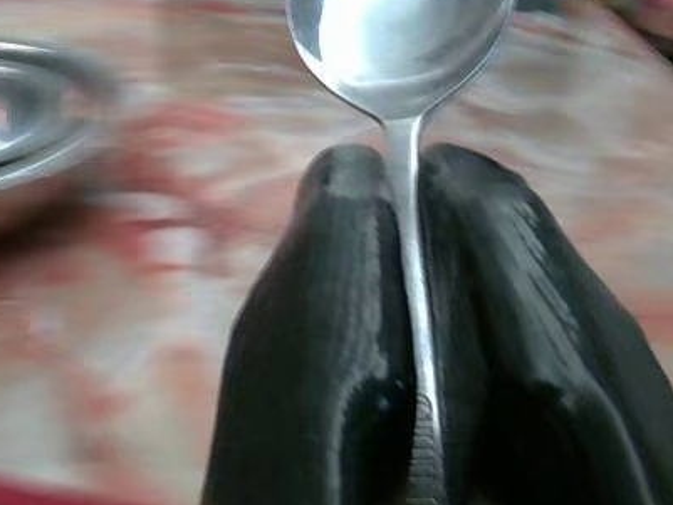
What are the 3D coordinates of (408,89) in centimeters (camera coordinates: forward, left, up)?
(11.6, -1.2, 2.8)

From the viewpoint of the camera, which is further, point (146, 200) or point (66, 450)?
point (146, 200)

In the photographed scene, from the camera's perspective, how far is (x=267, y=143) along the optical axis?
0.360 m

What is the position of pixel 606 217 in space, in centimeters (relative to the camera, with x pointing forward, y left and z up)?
(33.3, -12.9, 1.7)

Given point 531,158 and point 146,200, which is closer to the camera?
point 146,200

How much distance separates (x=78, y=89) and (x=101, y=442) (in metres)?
0.166

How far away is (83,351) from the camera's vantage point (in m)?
0.211

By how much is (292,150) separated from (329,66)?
0.238m

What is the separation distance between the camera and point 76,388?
7.80 inches

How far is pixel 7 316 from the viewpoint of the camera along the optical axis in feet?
0.725

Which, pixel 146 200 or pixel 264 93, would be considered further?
pixel 264 93

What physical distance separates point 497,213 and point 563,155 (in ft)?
1.133

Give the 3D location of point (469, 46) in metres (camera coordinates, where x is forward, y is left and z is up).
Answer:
(0.117, -0.023, 0.035)

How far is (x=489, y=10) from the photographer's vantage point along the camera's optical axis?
117 millimetres

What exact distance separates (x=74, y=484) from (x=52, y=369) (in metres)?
0.044

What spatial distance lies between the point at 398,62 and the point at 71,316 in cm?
15.5

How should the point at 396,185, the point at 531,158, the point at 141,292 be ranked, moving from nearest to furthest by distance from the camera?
the point at 396,185 < the point at 141,292 < the point at 531,158

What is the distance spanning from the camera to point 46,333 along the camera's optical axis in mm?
217

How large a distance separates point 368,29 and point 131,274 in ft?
0.521

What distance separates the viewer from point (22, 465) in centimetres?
17.4

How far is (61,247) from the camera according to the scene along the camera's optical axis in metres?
0.256

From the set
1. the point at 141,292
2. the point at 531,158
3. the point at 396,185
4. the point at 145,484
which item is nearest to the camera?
the point at 396,185

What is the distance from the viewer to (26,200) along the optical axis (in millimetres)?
226
